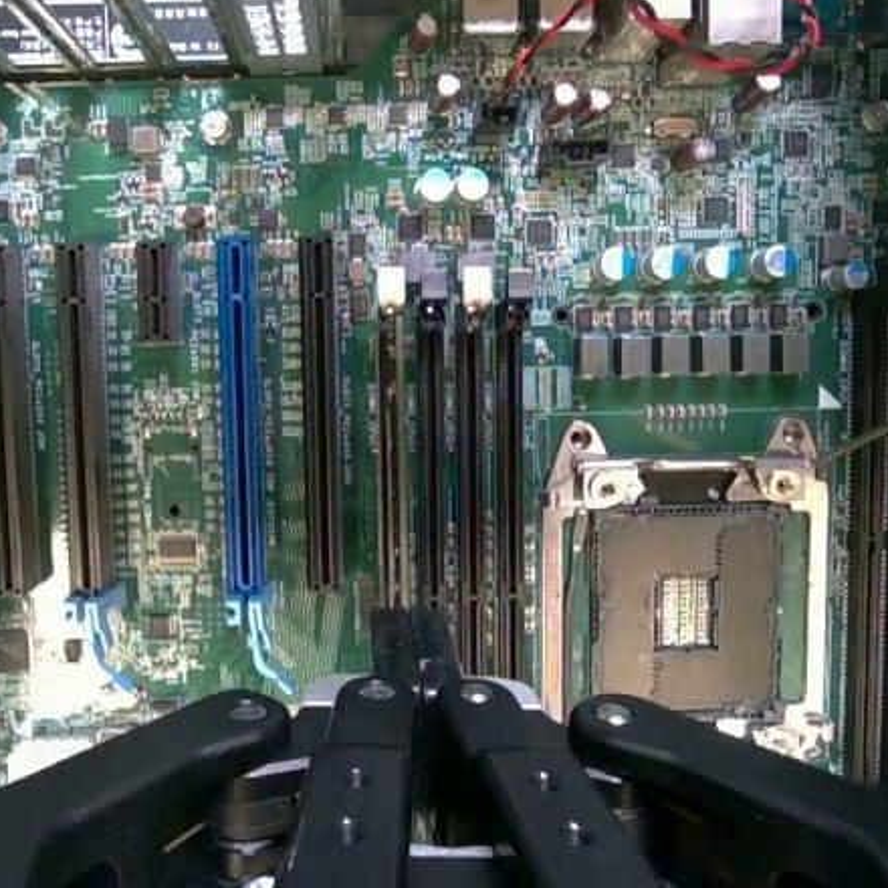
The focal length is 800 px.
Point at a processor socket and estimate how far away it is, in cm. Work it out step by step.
Pixel: (691, 594)
Edges: (541, 580), (826, 580)
Apparent size = 826 - 541 = 285 px
Real size ≈ 7.7 cm
Distance = focal length * real size / apparent size = 800 * 7.7 / 285 = 21.6 cm
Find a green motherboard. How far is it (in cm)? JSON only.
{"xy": [186, 465], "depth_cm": 21.2}
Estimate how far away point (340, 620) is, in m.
0.215
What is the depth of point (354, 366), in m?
0.210
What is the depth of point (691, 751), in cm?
9.3
